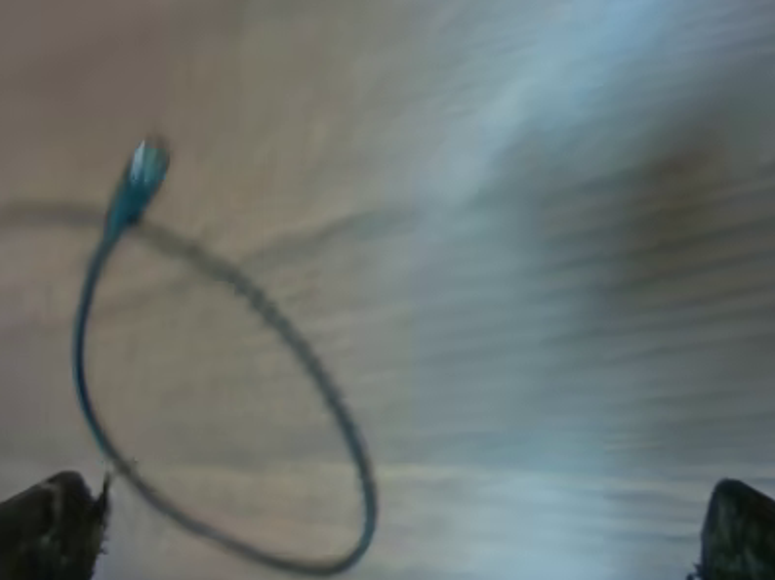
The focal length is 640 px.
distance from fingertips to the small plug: 24.3 cm
